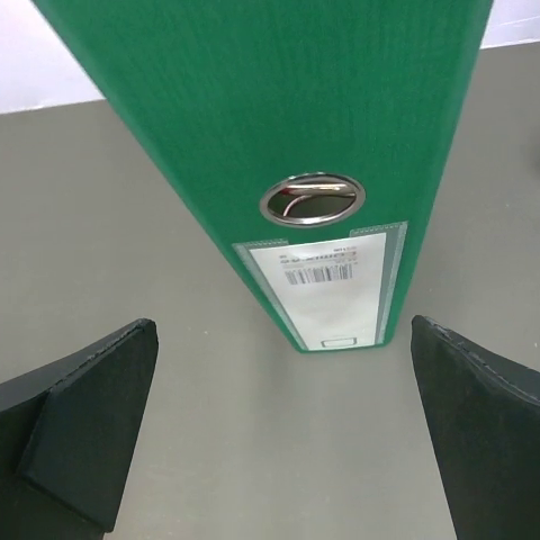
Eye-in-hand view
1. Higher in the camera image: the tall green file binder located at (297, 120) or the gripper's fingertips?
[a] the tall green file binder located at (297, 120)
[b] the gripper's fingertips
a
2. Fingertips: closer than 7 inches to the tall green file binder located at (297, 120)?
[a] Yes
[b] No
a
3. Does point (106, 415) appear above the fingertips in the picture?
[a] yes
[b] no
b
